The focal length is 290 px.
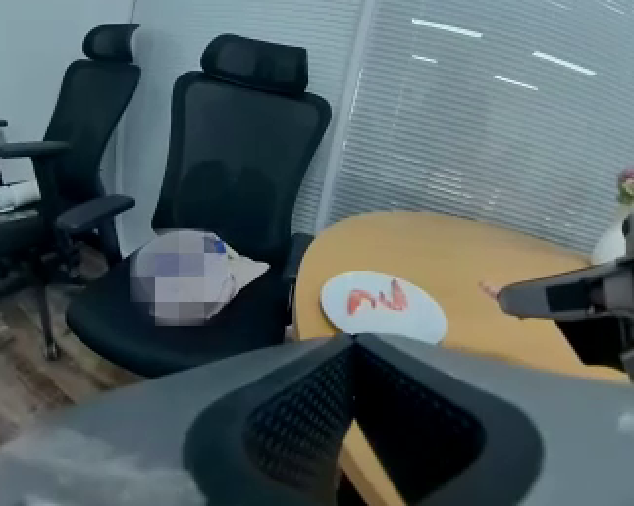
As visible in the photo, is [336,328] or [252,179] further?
[252,179]

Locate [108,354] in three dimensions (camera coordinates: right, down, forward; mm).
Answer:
(-432, 229, 571)

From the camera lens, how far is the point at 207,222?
2.936ft

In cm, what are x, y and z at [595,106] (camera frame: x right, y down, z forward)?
(87.9, -41.0, 62.3)

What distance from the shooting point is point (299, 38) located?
79.5cm

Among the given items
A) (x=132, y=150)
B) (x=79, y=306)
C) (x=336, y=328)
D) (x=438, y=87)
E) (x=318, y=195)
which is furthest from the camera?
(x=132, y=150)

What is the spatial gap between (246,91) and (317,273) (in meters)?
0.685

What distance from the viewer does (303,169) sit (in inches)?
34.27

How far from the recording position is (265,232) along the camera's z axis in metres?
0.913

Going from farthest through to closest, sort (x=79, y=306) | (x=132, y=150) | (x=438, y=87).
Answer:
(x=132, y=150) → (x=438, y=87) → (x=79, y=306)

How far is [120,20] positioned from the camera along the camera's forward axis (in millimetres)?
909

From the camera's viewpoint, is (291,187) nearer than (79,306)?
No

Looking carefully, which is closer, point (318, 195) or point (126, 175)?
point (318, 195)

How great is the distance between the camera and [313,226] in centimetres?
105.5

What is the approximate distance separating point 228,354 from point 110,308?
0.954ft

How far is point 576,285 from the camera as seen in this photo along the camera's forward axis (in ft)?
0.558

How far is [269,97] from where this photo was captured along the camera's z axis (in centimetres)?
81.0

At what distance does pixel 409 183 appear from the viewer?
0.910 metres

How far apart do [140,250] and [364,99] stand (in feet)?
2.723

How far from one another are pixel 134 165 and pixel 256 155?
2.389 ft

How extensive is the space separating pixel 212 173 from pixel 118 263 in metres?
0.373

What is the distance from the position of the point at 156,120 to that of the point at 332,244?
1.031 m

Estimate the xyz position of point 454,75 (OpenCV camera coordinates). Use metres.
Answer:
(0.416, -0.522, 0.726)
